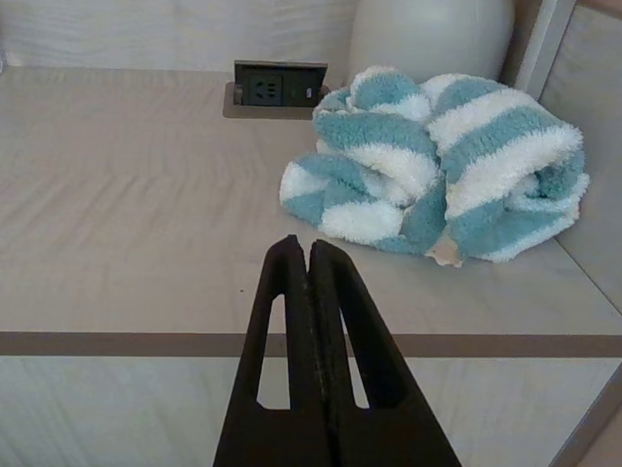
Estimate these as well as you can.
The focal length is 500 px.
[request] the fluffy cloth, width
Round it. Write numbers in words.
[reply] fourteen centimetres
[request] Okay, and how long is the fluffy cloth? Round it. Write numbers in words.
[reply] twenty centimetres
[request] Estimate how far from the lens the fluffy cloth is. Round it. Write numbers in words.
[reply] thirty-five centimetres
